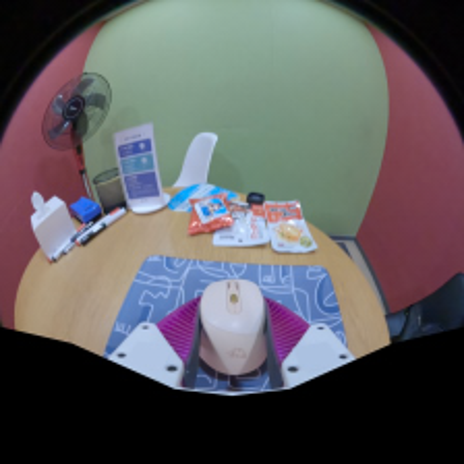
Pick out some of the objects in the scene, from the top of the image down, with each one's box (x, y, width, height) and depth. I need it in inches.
1. white sign stand: [114, 122, 56, 91], 12.5 in
2. white chair: [174, 133, 44, 53], 31.1 in
3. orange snack bag: [189, 193, 45, 41], 13.7 in
4. blue whiteboard eraser: [70, 197, 32, 27], 13.3 in
5. white orange food pouch: [265, 201, 52, 52], 14.0 in
6. whiteboard marker: [77, 207, 49, 37], 14.6 in
7. blue patterned mouse pad: [104, 255, 242, 139], 9.5 in

